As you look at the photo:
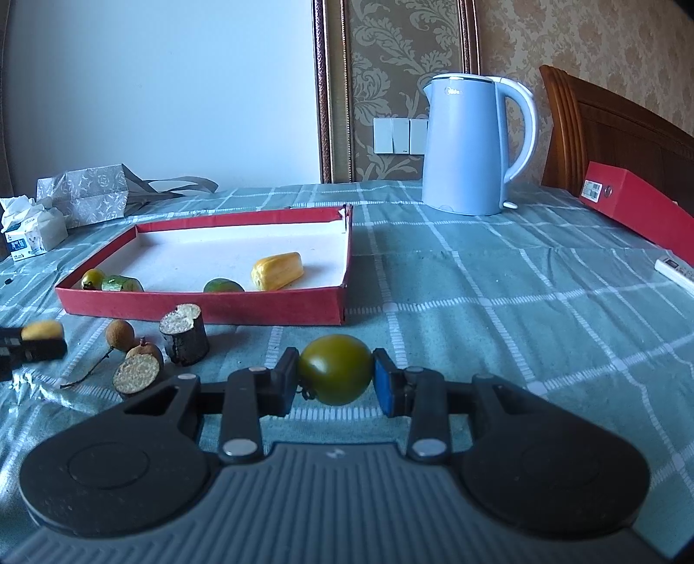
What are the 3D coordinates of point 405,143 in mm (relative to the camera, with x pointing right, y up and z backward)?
(171, 318, -722)

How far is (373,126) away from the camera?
2.321 feet

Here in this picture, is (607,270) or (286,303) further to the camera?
(607,270)

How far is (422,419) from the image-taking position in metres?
0.07

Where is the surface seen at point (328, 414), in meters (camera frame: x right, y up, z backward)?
(-0.004, -0.080, -0.176)

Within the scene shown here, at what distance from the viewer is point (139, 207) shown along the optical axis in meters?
0.61

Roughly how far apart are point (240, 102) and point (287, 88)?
124 mm

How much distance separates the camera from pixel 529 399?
0.225 feet

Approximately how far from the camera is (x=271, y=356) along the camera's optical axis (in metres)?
0.22

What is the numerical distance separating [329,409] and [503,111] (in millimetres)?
494

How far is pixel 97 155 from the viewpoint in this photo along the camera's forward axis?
0.76 meters

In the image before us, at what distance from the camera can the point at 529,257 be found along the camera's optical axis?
0.33 metres

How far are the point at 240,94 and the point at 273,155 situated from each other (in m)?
0.19

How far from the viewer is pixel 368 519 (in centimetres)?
3.9

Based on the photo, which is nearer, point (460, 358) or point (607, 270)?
point (460, 358)

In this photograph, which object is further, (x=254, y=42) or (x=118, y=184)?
(x=254, y=42)

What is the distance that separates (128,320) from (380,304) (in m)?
0.23

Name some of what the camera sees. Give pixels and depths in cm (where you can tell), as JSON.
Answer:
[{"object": "remote", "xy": [675, 271]}, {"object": "green slice", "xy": [224, 286], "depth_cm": 25.0}, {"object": "green chunk", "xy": [122, 283], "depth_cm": 25.6}, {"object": "checked tablecloth", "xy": [499, 313], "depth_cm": 25.0}, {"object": "dark green tomato", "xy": [336, 375], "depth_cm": 12.0}, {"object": "red tray", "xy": [208, 306], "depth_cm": 23.9}]
